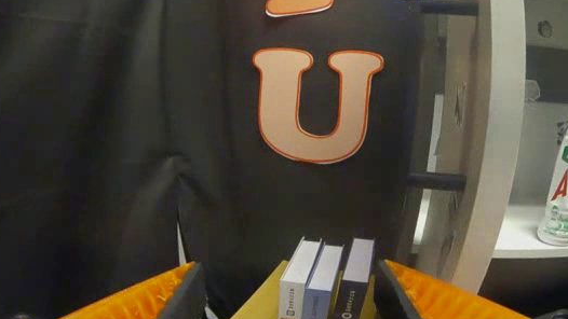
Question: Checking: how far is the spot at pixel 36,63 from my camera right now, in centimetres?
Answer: That's 51 cm.

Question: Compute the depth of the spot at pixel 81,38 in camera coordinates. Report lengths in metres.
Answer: 0.61 m.

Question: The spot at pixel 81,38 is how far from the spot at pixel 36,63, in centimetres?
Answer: It comes to 14 cm.

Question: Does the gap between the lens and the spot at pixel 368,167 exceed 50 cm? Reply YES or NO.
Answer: YES

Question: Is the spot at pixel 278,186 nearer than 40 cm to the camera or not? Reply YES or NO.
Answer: NO

